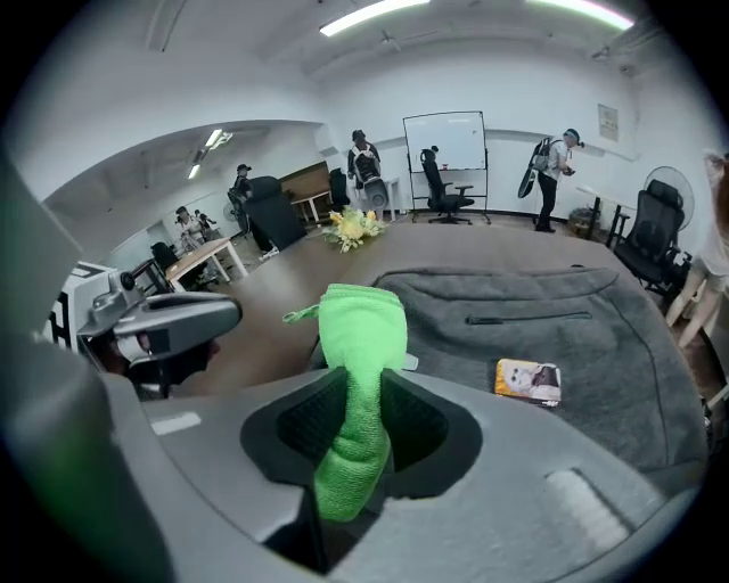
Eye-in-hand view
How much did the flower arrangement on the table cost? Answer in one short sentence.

I can't tell the cost of the flowers from a photo.

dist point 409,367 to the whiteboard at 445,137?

10.0 feet.

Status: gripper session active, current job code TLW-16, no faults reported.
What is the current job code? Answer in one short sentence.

The current job code is TLW-16.

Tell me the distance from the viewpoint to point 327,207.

11.7 feet.

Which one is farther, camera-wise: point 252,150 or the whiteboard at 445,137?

Point 252,150.

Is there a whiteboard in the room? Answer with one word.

Yes

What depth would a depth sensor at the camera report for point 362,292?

0.4 feet.

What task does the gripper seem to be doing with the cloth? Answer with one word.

Holding

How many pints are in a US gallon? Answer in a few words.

Eight pints

